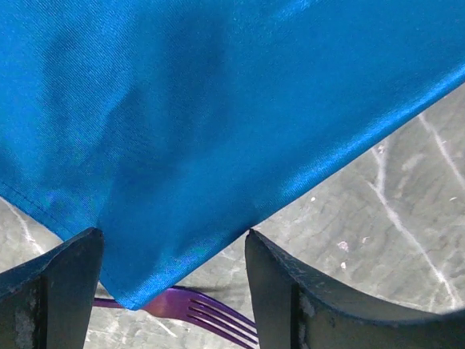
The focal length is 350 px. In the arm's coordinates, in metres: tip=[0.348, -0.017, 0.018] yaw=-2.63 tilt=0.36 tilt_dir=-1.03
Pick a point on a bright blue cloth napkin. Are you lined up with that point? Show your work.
Bright blue cloth napkin: at (148, 116)
Where the gripper would land: (172, 234)
Offset right in the image ≈ -0.008 m
Offset up in the image ≈ 0.051 m
Image right, in the arm's axes = (cos(yaw), sin(yaw)) = (cos(-2.63), sin(-2.63)) = (-0.872, -0.490)
Image up, in the arm's axes = (-sin(yaw), cos(yaw)) = (0.490, -0.872)
Move = offset right × image right + offset up × image up = -0.008 × (-0.872, -0.490) + 0.051 × (0.490, -0.872) = (0.032, -0.041) m
Target = tip + move = (0.348, -0.017) + (0.032, -0.041) = (0.380, -0.058) m
Distance to move = √(0.032² + (-0.041)²) = 0.052 m
Lined up (within 0.02 m)? 0.052 ≥ 0.02, so no
